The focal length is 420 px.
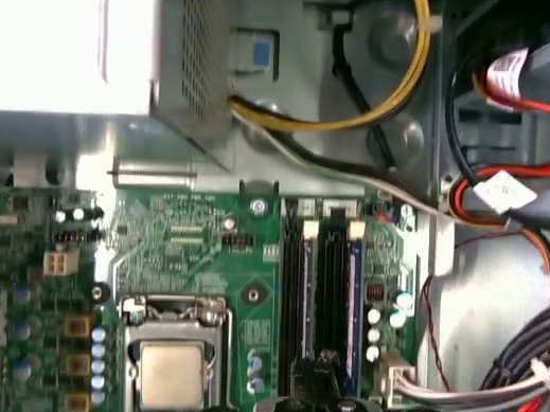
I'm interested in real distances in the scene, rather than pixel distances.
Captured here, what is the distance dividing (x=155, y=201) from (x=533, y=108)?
163mm

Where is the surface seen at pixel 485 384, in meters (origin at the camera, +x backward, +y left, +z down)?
(-0.168, -0.087, 0.074)

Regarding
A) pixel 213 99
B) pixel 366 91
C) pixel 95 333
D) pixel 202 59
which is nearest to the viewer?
pixel 202 59

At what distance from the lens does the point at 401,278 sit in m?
0.21

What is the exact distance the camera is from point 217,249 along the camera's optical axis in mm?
205

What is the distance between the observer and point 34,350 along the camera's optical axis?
203mm

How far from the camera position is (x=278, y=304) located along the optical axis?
8.12 inches

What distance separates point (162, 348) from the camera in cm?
19.9

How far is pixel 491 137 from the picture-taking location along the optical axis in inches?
8.40

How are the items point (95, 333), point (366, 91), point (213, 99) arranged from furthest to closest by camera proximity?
point (366, 91) → point (95, 333) → point (213, 99)

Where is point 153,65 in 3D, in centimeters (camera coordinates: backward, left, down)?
(-6.2, 1.8, -2.1)

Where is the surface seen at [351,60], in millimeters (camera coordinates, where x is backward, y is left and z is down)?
(-218, -40, -75)

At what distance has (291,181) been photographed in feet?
0.71

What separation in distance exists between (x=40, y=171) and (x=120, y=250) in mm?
57

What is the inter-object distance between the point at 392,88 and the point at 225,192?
102mm

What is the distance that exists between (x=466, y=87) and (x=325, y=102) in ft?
0.22

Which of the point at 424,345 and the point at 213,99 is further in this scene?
the point at 424,345

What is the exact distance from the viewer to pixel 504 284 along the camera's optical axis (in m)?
0.23

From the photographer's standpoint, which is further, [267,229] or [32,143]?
[267,229]

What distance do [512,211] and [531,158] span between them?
90mm

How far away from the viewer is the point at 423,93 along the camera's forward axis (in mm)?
218

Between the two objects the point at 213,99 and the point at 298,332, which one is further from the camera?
the point at 298,332

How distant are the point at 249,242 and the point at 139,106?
14.3 centimetres
